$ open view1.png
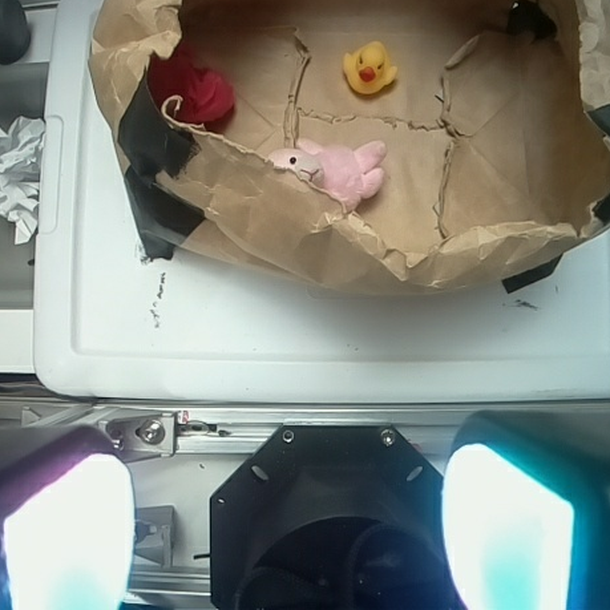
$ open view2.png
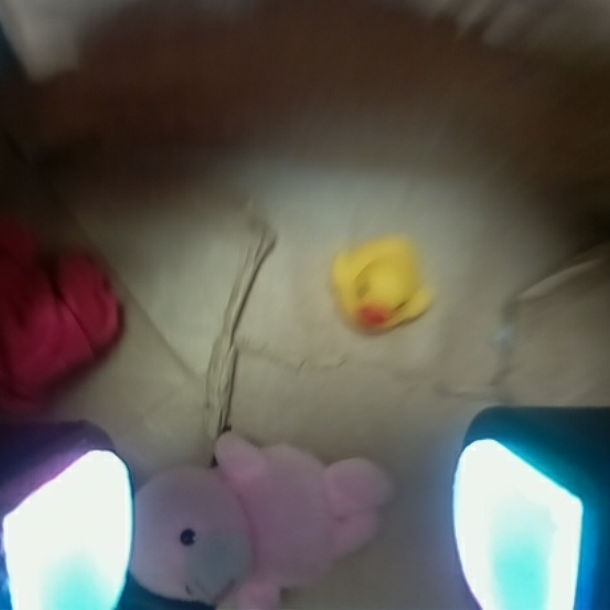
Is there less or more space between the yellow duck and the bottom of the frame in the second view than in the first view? less
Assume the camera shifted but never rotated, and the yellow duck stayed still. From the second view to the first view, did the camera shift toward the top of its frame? no
